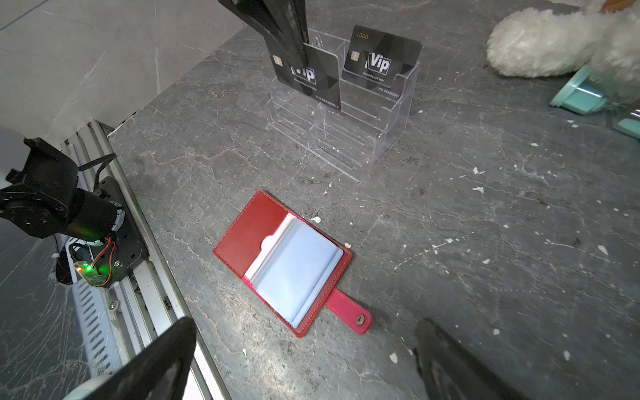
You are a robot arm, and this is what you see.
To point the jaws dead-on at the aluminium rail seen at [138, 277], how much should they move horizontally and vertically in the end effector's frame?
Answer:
left 24 centimetres, down 15 centimetres
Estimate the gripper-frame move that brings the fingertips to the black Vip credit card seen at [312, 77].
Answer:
right 1 centimetre, up 9 centimetres, forward 17 centimetres
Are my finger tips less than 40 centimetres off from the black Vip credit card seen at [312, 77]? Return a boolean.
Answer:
true
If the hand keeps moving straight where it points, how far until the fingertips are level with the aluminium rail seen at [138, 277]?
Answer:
~18 centimetres
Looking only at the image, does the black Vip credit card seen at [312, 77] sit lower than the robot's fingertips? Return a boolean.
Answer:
false
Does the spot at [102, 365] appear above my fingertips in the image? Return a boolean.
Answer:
false
